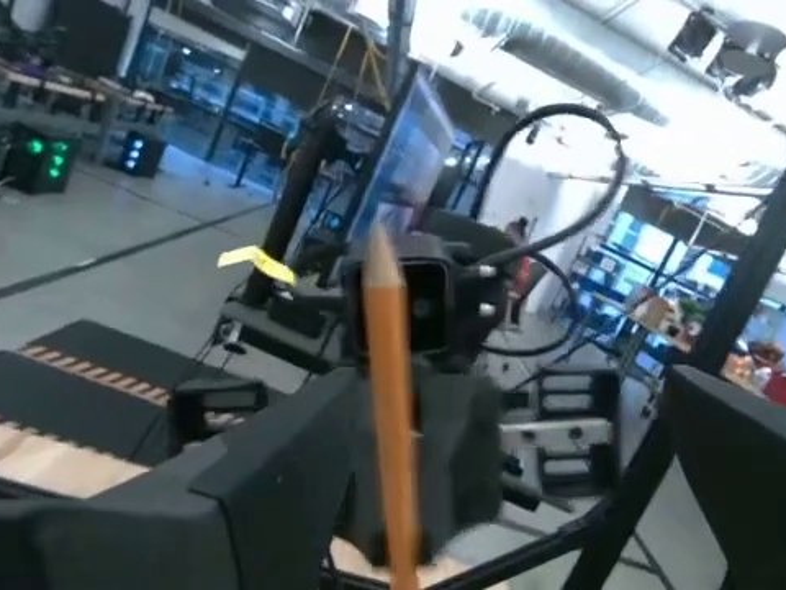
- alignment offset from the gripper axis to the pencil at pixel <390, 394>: 3 cm left and 1 cm down
